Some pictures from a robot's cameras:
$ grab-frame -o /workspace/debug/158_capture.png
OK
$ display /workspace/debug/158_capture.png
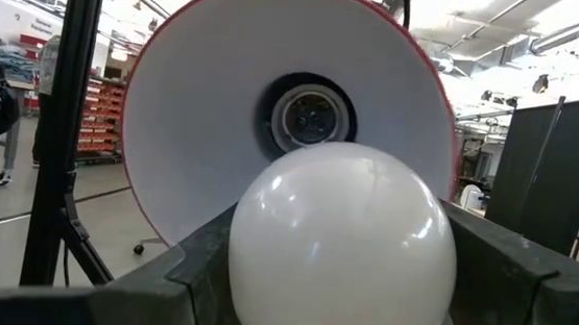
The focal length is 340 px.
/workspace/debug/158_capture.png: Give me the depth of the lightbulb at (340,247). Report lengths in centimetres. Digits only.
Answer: 6.9
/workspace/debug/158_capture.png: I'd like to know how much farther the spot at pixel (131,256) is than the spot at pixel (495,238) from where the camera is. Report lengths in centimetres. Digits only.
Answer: 224.6
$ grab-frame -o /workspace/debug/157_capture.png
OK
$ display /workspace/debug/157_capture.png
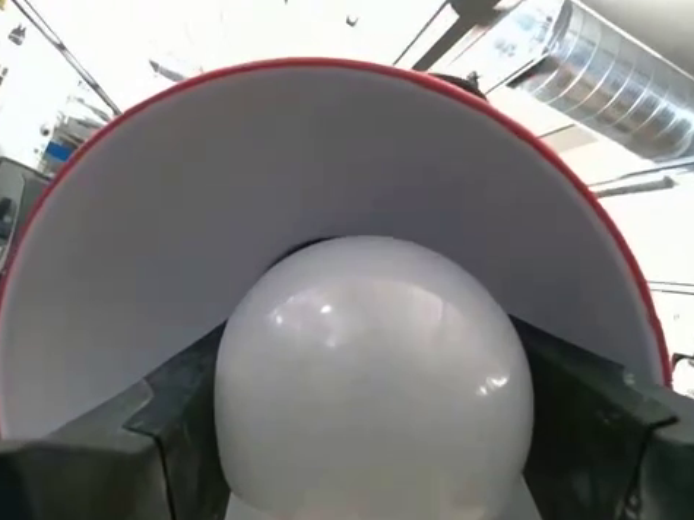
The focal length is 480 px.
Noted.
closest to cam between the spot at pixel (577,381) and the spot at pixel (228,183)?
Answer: spot at pixel (577,381)
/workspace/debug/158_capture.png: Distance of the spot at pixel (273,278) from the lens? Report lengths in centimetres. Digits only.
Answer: 7.1
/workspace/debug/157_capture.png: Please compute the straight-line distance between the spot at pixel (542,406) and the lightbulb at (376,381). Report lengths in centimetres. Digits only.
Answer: 3.1
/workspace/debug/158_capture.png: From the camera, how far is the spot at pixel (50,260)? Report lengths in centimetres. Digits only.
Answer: 55.2
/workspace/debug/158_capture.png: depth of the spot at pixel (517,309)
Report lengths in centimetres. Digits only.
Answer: 6.0
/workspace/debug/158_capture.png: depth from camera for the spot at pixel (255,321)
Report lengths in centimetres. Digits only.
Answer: 7.2
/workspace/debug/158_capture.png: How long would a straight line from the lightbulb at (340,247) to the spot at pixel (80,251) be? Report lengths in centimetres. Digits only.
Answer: 60.9
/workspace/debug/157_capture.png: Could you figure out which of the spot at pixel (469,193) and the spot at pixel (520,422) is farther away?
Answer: spot at pixel (469,193)
